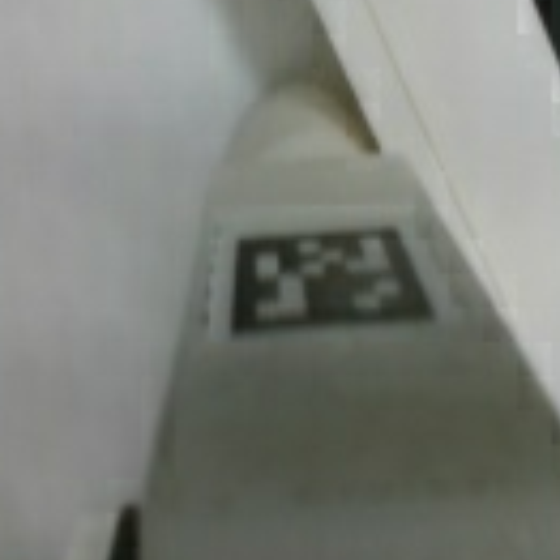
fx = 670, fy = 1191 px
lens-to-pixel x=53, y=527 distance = 6.0 inches
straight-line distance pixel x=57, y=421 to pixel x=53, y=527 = 0.6 inches
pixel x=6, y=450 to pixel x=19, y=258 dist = 1.0 inches
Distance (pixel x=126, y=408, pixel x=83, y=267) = 0.8 inches
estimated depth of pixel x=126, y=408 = 5.8 inches
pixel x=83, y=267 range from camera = 5.6 inches
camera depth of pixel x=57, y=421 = 5.8 inches
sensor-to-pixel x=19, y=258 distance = 5.5 inches
